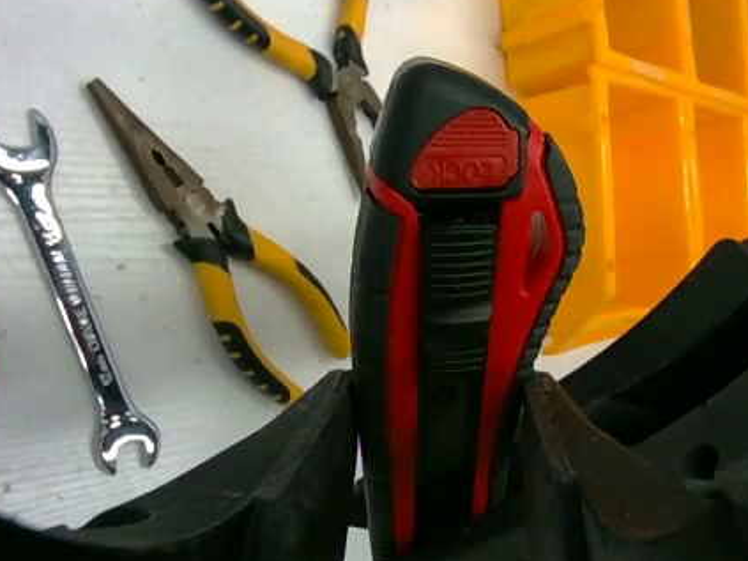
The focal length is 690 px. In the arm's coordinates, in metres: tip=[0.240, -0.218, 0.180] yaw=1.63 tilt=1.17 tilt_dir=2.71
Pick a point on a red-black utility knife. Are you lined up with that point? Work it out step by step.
Red-black utility knife: pixel (469, 238)
Spot straight below the gripper: (437, 386)
Offset right in the picture: about -0.023 m (measured in the arm's xy plane; from this camera angle, the point appears right of the landing spot)
Offset up in the picture: about 0.025 m
Picture right, in the arm's axes = (cos(yaw), sin(yaw)) = (cos(1.63), sin(1.63)) = (-0.059, 0.998)
Picture up, in the arm's axes = (-sin(yaw), cos(yaw)) = (-0.998, -0.059)
Move = offset right * picture right + offset up * picture up = -0.023 * (-0.059, 0.998) + 0.025 * (-0.998, -0.059) = (-0.024, -0.024) m
Target = tip + move = (0.240, -0.218) + (-0.024, -0.024) = (0.216, -0.242) m
Distance to move = sqrt((-0.024)^2 + (-0.024)^2) = 0.034 m
Lined up (within 0.02 m)? 0.034 >= 0.02, so no
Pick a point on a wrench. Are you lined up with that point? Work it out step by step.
Wrench: pixel (22, 169)
Spot straight below the gripper: (437, 386)
Offset right in the picture: about -0.033 m
Offset up in the picture: about 0.076 m
Picture right, in the arm's axes = (cos(yaw), sin(yaw)) = (cos(1.63), sin(1.63)) = (-0.059, 0.998)
Picture up, in the arm's axes = (-sin(yaw), cos(yaw)) = (-0.998, -0.059)
Move = offset right * picture right + offset up * picture up = -0.033 * (-0.059, 0.998) + 0.076 * (-0.998, -0.059) = (-0.074, -0.037) m
Target = tip + move = (0.240, -0.218) + (-0.074, -0.037) = (0.166, -0.255) m
Distance to move = sqrt((-0.074)^2 + (-0.037)^2) = 0.083 m
Lined up (within 0.02 m)? 0.083 >= 0.02, so no
